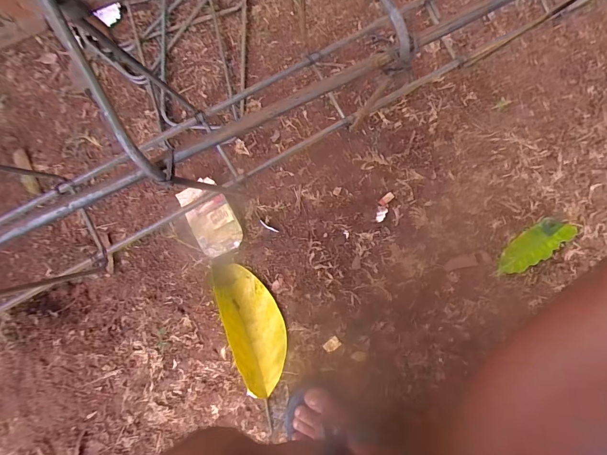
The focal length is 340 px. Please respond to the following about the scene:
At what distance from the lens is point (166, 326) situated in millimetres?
496

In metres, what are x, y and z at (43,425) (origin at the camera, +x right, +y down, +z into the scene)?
(-0.406, 0.309, 0.537)

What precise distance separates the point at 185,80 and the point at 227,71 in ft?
0.212

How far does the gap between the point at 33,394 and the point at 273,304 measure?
0.404 m

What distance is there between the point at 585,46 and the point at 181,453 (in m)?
0.679

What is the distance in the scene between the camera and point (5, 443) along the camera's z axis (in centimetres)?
55.5

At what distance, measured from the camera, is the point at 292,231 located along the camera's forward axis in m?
0.498

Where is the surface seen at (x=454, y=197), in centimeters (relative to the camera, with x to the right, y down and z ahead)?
(21.5, -4.3, 49.1)

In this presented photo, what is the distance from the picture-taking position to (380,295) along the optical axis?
491 millimetres

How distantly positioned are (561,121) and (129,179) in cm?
56.9

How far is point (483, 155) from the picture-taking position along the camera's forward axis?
490mm

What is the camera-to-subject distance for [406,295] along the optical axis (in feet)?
1.612

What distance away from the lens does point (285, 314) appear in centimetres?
49.2

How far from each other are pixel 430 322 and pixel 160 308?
38.9 centimetres

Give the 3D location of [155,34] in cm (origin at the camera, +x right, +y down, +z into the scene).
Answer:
(-21.8, -28.5, 50.7)

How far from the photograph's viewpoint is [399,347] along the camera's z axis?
19.36 inches

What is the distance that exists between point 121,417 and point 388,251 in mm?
462

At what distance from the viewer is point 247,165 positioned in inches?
19.82
